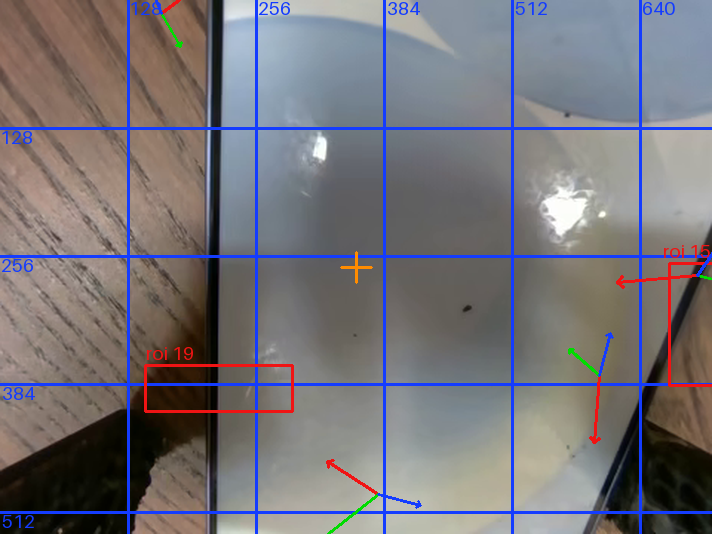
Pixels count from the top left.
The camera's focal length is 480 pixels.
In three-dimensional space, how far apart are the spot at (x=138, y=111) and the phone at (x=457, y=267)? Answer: Approx. 5.8 centimeters
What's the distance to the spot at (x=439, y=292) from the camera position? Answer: Approx. 8.4 centimeters
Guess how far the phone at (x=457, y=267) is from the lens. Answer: Approx. 8.2 centimeters
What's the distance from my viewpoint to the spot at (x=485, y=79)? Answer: Approx. 7.1 centimeters
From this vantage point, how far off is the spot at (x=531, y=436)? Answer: Approx. 9.3 centimeters
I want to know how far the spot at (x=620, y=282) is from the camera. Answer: Approx. 8.1 centimeters
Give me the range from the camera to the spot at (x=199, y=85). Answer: Approx. 7.6 centimeters
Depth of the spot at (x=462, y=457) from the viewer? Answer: Approx. 9.6 centimeters
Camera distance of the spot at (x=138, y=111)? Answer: Approx. 7.9 centimeters
